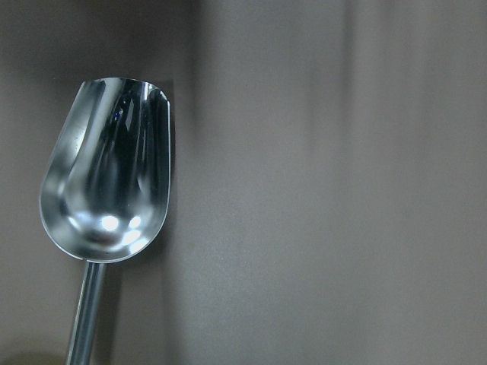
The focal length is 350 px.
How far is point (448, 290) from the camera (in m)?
0.344
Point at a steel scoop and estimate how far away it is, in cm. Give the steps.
Pixel: (106, 175)
Edge pixels: (40, 212), (158, 231)
Size in the image = sqrt((158 - 40)**2 + (231 - 212)**2) = 120 px
Real size ~ 9.1 cm
Distance from the camera = focal length * real size / size in the image = 350 * 9.1 / 120 = 26.5 cm
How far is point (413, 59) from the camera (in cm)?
30.4
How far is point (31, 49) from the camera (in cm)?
28.8
